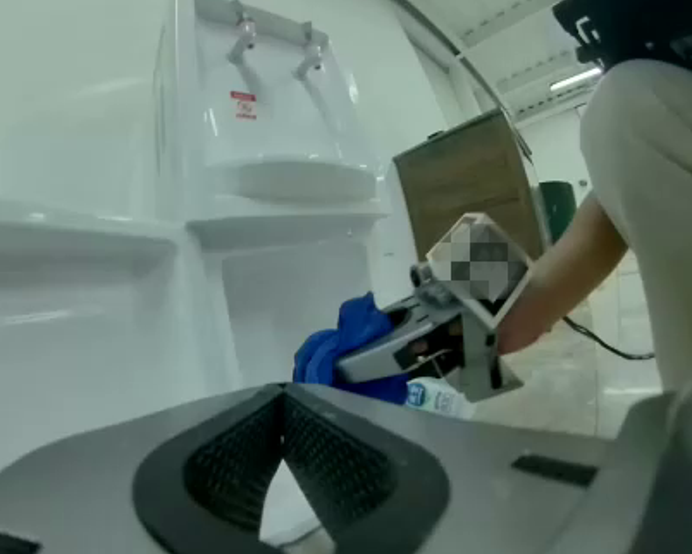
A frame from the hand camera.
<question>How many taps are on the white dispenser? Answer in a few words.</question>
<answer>Two taps.</answer>
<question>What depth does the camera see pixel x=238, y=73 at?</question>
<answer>27.0 centimetres.</answer>
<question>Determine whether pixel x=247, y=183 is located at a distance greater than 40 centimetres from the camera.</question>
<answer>No.</answer>
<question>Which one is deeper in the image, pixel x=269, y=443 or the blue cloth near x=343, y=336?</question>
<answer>The blue cloth near x=343, y=336.</answer>
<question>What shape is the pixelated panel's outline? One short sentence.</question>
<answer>It is roughly a tilted hexagon.</answer>
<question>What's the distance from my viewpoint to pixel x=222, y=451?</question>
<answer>6.6 centimetres.</answer>
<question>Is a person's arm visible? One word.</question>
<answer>Yes</answer>
